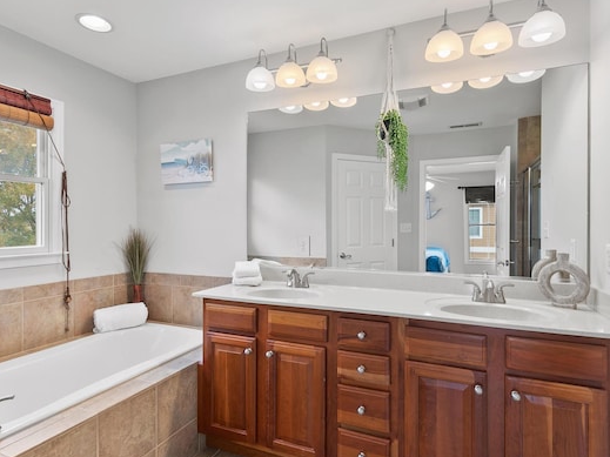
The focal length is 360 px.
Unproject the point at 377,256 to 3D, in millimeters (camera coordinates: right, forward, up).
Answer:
(447, 2212, -174)

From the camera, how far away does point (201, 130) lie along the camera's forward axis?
8.87ft

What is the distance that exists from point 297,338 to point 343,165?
1.12 m

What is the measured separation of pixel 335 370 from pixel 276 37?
2.00 metres

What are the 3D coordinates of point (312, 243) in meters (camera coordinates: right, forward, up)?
(0.04, 2.38, -0.10)

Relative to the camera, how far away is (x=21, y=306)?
2167 mm

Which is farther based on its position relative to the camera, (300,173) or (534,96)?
(300,173)

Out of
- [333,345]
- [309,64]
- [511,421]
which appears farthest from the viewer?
[309,64]

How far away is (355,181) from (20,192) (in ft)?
7.07

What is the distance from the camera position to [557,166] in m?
1.87

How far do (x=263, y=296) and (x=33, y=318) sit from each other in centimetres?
148

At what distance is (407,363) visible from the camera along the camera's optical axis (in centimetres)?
162

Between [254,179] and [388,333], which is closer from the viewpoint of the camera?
[388,333]

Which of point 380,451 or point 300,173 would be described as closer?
point 380,451

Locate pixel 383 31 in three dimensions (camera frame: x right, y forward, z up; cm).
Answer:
(47, 217, 119)

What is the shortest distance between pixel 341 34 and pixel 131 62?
5.02 ft

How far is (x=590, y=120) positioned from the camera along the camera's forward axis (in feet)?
5.76

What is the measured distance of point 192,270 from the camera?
2.76 meters

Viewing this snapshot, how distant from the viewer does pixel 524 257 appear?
1.93 m

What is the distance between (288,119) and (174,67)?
100 cm

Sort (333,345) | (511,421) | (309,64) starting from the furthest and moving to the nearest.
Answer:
(309,64) → (333,345) → (511,421)

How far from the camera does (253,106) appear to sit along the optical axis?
99.2 inches

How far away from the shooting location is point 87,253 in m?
2.58
